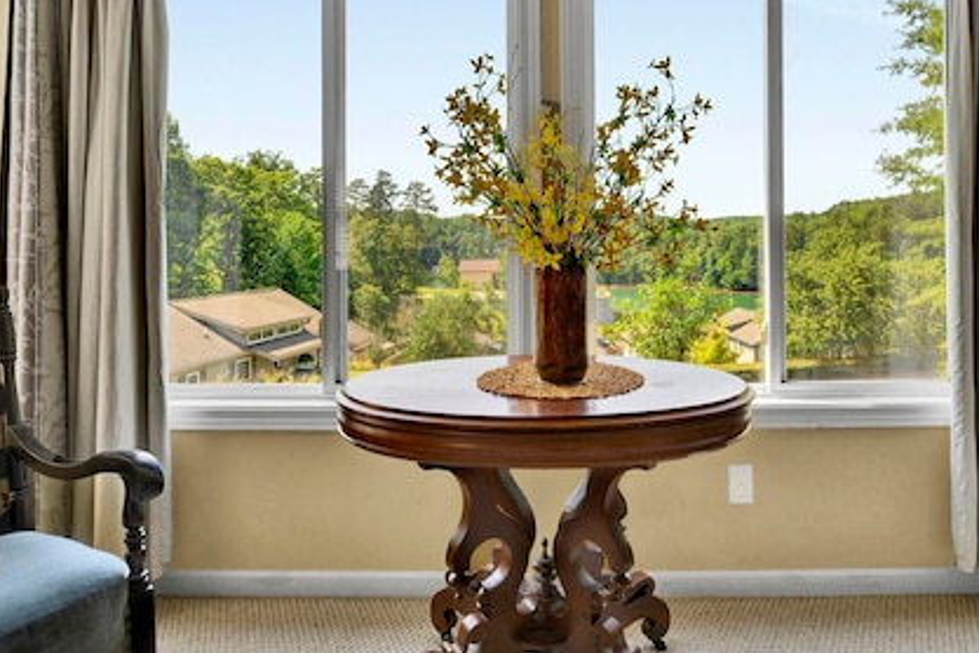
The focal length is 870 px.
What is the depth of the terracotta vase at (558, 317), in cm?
188.9
